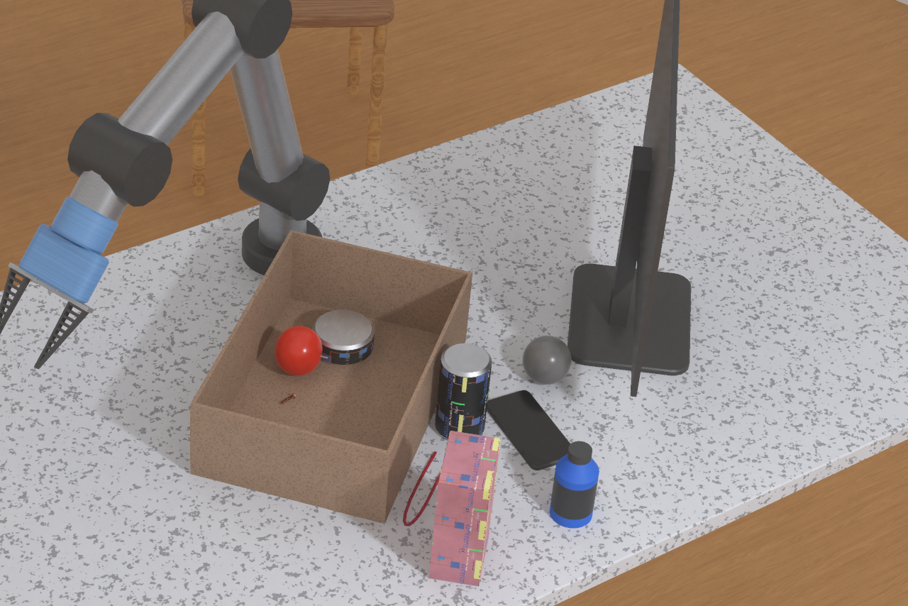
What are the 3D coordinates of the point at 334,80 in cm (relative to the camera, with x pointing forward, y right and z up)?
(519.8, -28.2, 52.5)

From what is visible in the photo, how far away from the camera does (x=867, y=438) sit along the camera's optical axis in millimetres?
2955

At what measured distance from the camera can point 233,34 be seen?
2777mm

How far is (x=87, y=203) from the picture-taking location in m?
2.701

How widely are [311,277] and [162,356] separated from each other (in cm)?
23.7

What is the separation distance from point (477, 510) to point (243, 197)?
230.9 centimetres

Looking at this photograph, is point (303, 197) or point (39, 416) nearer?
point (39, 416)

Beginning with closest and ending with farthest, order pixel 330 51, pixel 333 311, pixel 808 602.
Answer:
pixel 333 311 → pixel 808 602 → pixel 330 51

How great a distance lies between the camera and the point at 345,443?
8.852 feet

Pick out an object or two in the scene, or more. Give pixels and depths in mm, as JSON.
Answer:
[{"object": "ball", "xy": [547, 360], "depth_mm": 2946}, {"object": "can", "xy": [463, 389], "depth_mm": 2826}]

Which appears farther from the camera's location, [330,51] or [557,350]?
[330,51]

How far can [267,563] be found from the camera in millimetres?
2696

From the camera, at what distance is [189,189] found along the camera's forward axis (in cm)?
482.5

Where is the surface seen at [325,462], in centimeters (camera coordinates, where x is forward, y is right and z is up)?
(272.7, -16.0, -19.7)

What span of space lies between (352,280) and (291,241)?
10.1 cm

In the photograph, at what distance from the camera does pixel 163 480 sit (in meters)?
2.794

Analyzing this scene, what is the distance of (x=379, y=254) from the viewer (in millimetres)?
2995

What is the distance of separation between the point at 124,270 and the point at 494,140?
64.8cm
